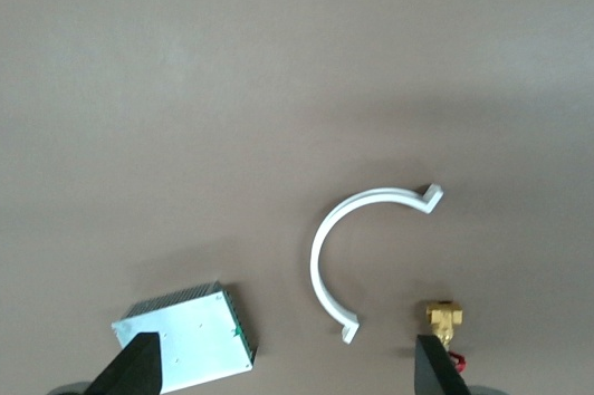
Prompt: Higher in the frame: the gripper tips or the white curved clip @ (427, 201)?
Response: the white curved clip @ (427, 201)

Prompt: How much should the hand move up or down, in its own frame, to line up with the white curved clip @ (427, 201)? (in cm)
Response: 3.0 cm up

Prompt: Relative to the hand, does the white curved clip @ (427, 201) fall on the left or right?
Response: right

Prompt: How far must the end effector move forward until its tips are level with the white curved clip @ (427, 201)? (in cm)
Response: 28.9 cm

